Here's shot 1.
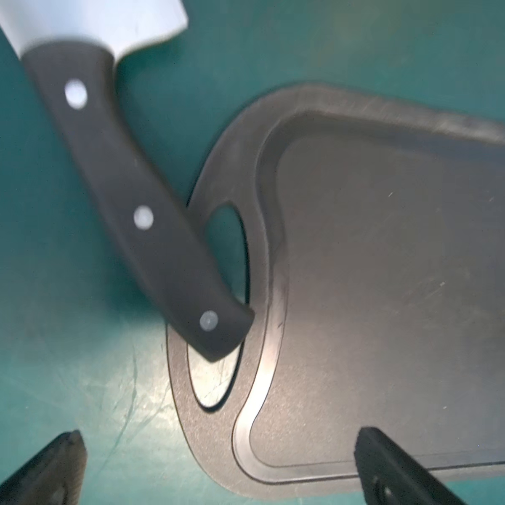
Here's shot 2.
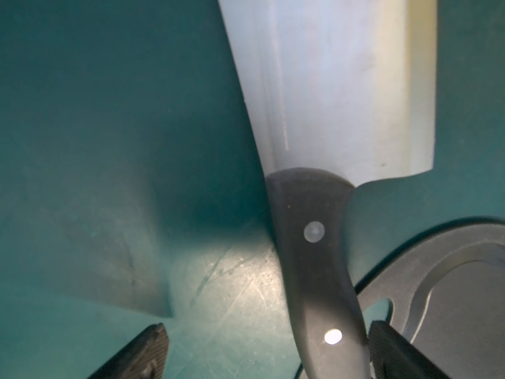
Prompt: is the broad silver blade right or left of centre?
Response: right

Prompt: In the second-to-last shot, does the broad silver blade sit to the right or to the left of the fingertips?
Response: left

